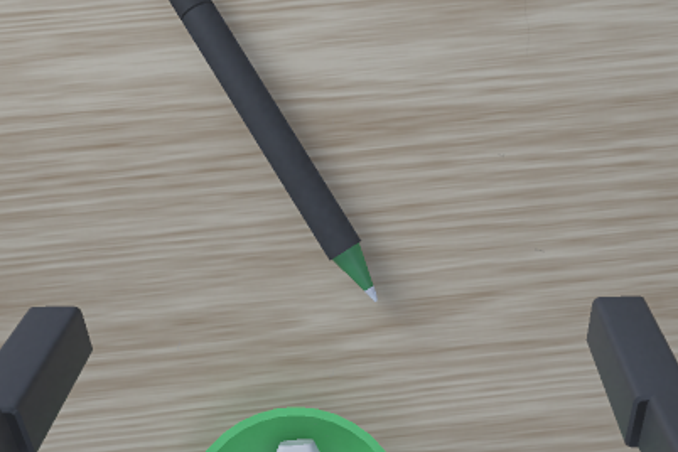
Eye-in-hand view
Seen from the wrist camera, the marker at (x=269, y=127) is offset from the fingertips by 0.04 m to the left.
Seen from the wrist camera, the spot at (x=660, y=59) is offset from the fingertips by 0.12 m to the right.
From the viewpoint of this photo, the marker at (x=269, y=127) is 0.26 m away.
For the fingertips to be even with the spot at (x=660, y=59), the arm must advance 0.17 m.
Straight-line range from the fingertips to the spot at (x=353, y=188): 0.15 m.
